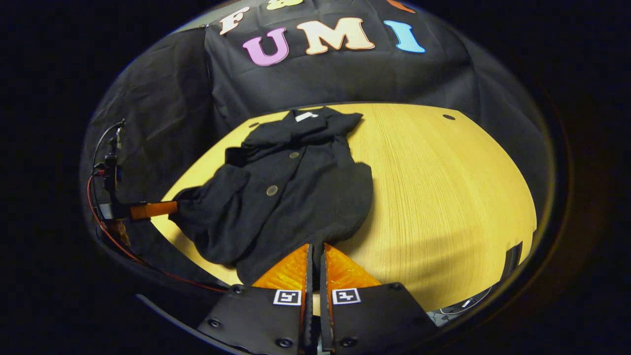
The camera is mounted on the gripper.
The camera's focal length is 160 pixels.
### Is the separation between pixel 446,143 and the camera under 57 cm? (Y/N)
Y.

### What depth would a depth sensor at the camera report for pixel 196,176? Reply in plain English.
The scene depth at pixel 196,176 is 45.4 cm.

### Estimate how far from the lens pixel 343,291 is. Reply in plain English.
Along the camera's viewing axis, pixel 343,291 is 6.9 cm out.

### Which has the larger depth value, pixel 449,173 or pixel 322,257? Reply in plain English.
Of pixel 449,173 and pixel 322,257, the more remote from the camera is pixel 449,173.

